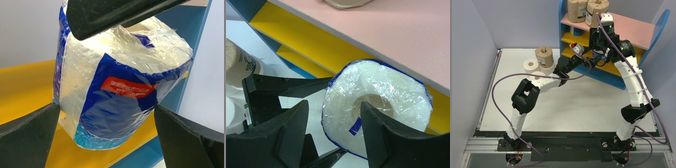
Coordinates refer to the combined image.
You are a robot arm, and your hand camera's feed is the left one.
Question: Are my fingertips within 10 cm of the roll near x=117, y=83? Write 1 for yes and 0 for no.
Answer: 1

